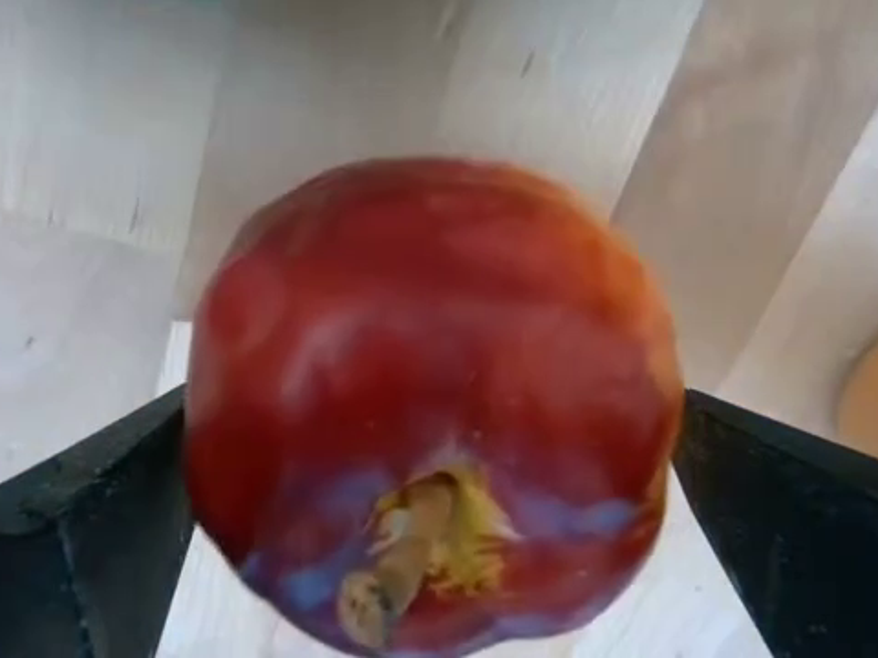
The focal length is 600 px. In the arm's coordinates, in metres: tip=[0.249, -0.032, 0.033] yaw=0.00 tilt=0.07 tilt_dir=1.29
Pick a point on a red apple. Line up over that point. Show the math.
Red apple: pixel (434, 403)
Where the gripper would land: (452, 425)
Gap right in the picture: about -0.007 m
Gap up in the picture: about 0.019 m
Picture right, in the arm's axes = (cos(yaw), sin(yaw)) = (cos(0.00), sin(0.00)) = (1.000, 0.000)
Picture up, in the arm's axes = (-sin(yaw), cos(yaw)) = (0.000, 1.000)
Move = gap right * picture right + gap up * picture up = -0.007 * (1.000, 0.000) + 0.019 * (0.000, 1.000) = (-0.007, 0.019) m
New position = tip + move = (0.249, -0.032) + (-0.007, 0.019) = (0.242, -0.013) m
Length of the move = sqrt((-0.007)^2 + 0.019^2) = 0.02025 m
Already lined up (within 0.02 m)? 0.02025 >= 0.02, so no
